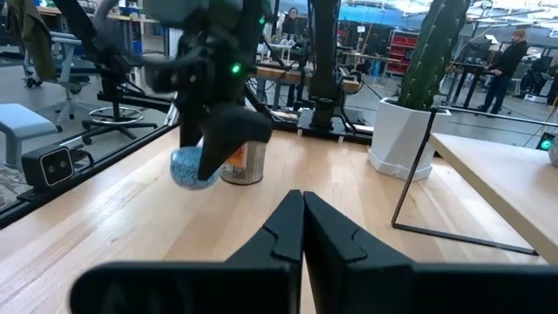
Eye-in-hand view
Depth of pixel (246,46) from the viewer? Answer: ~12.2in.
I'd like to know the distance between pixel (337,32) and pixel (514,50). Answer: ~171.2in.
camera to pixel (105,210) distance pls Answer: ~14.4in.
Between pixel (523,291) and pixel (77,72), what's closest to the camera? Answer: Pixel (523,291).
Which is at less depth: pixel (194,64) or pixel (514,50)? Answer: Pixel (194,64).
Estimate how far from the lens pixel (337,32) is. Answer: ~24.0in.
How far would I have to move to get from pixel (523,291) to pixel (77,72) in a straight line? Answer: ~140.3in.
